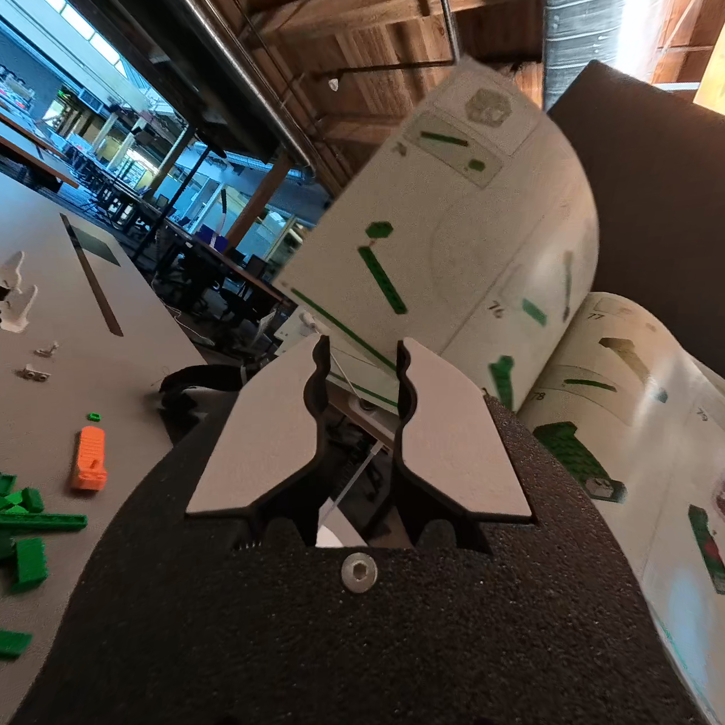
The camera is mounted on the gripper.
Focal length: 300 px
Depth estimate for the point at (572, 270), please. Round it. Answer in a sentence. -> It's about 20 cm away.
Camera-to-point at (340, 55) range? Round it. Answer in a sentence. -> I'd estimate 342 cm.
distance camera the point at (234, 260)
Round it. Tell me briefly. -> 426 cm.
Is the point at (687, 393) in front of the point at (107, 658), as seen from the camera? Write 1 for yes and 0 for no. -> 0
